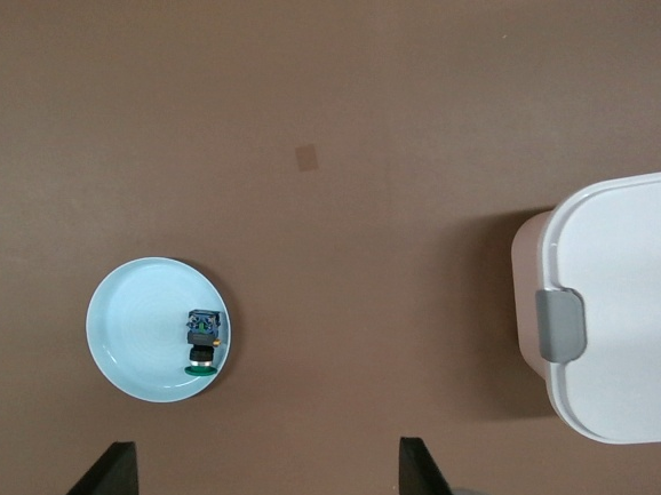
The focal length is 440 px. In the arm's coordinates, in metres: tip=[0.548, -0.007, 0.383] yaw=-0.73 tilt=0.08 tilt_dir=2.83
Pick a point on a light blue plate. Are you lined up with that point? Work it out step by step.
Light blue plate: at (141, 305)
Spot straight below the gripper: (314, 291)
Gap right in the picture ≈ -0.221 m
Gap up in the picture ≈ -0.018 m
Picture right, in the arm's axes = (cos(yaw), sin(yaw)) = (cos(-0.73), sin(-0.73)) = (0.745, -0.667)
Picture up, in the arm's axes = (-sin(yaw), cos(yaw)) = (0.667, 0.745)
Move = gap right × picture right + gap up × picture up = -0.221 × (0.745, -0.667) + (-0.018) × (0.667, 0.745) = (-0.177, 0.134) m
Target = tip + move = (0.548, -0.007) + (-0.177, 0.134) = (0.371, 0.127) m
Length of the move = √((-0.177)² + 0.134²) = 0.222 m
Lined up (within 0.02 m)? 0.222 ≥ 0.02, so no
